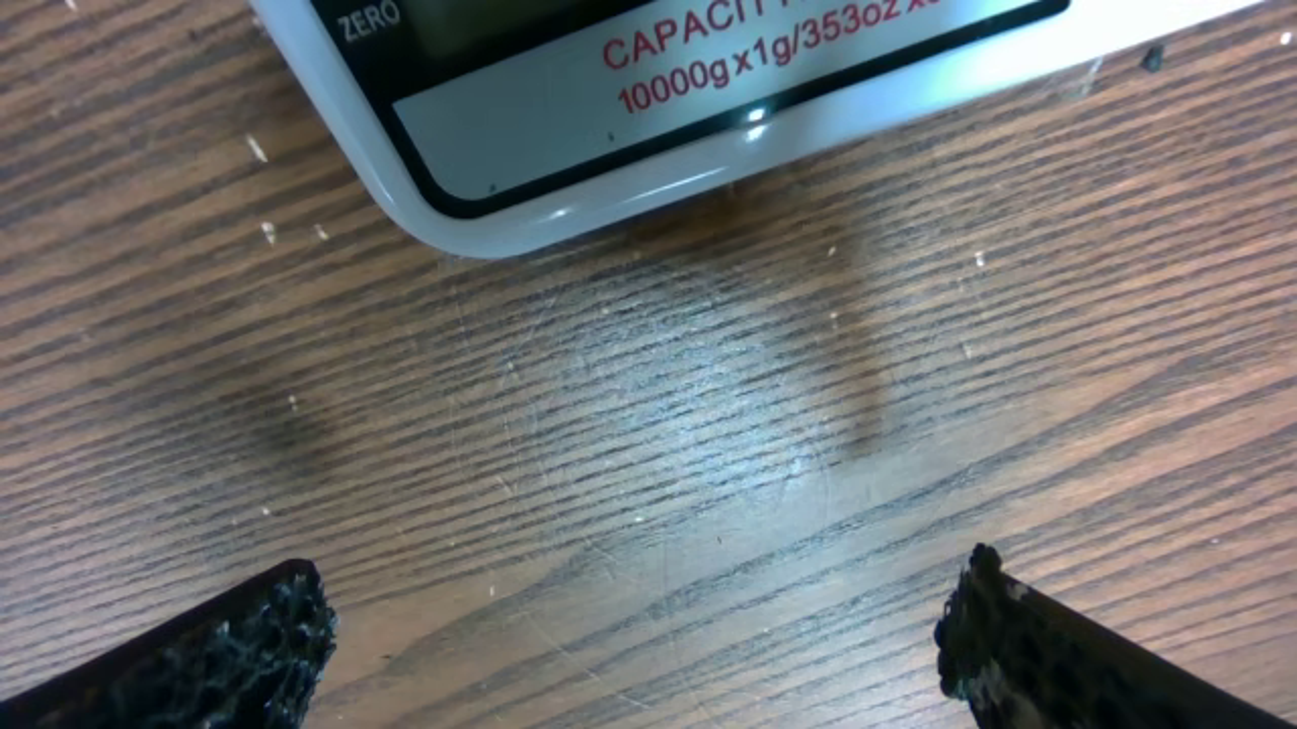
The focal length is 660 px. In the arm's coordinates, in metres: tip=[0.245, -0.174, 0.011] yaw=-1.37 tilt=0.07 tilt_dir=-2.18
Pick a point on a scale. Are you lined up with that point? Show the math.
Scale: pixel (533, 118)
Where the gripper would land: (639, 498)
Offset right in the picture ≈ -0.011 m
Offset up in the picture ≈ 0.066 m
Picture right, in the arm's axes = (cos(yaw), sin(yaw)) = (cos(-1.37), sin(-1.37)) = (0.199, -0.980)
Picture up, in the arm's axes = (-sin(yaw), cos(yaw)) = (0.980, 0.199)
Move = offset right × picture right + offset up × picture up = -0.011 × (0.199, -0.980) + 0.066 × (0.980, 0.199) = (0.062, 0.024) m
Goal = tip + move = (0.245, -0.174) + (0.062, 0.024) = (0.307, -0.150) m
Length of the move = √(0.062² + 0.024²) = 0.066 m
Lined up (within 0.02 m)? 0.066 ≥ 0.02, so no
